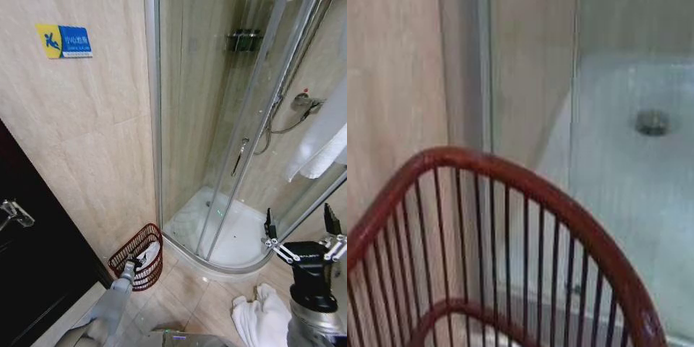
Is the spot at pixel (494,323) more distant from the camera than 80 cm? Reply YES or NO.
NO.
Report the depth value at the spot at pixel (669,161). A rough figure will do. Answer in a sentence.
I'd estimate 46 cm.
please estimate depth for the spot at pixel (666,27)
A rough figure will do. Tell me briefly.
About 42 cm.
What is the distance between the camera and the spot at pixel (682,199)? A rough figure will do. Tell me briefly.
Roughly 47 cm.
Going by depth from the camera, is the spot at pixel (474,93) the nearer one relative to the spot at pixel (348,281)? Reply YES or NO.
NO.
